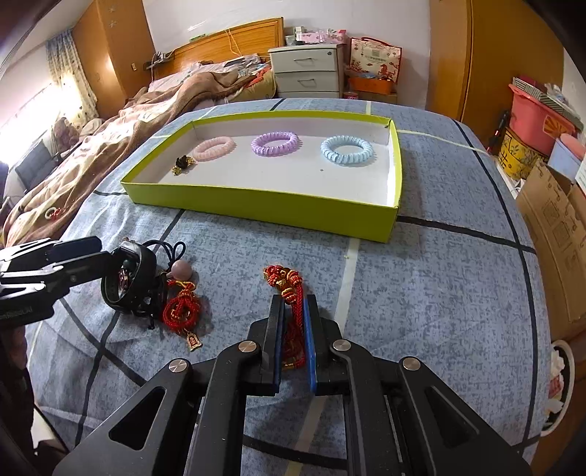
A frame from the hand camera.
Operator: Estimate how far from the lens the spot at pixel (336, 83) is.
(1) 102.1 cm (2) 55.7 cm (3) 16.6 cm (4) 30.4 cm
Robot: (1)
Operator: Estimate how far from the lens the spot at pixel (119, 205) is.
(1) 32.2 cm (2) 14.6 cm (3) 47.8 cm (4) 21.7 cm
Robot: (4)
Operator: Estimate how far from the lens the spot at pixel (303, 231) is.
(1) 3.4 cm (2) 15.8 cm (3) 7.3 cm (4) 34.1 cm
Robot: (2)
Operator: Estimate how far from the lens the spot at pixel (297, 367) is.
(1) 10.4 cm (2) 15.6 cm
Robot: (1)
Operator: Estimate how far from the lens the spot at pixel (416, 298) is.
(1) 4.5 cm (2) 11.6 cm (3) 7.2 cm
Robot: (2)
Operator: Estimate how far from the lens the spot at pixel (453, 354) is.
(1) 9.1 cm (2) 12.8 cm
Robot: (1)
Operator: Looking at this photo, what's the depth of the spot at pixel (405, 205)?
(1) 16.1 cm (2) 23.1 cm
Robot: (1)
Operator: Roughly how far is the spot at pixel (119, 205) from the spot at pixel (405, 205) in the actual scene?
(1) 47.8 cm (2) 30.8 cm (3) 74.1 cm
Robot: (2)
